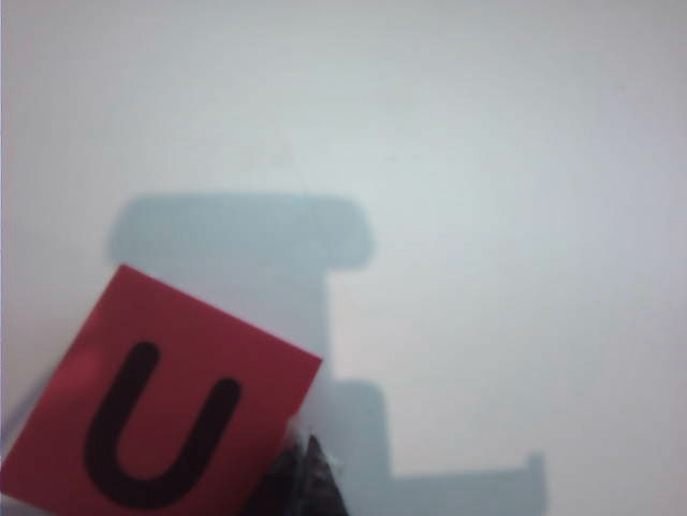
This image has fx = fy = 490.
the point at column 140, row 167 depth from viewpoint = 0.16 metres
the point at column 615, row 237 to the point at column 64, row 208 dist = 0.19 metres
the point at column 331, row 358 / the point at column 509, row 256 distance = 0.07 metres
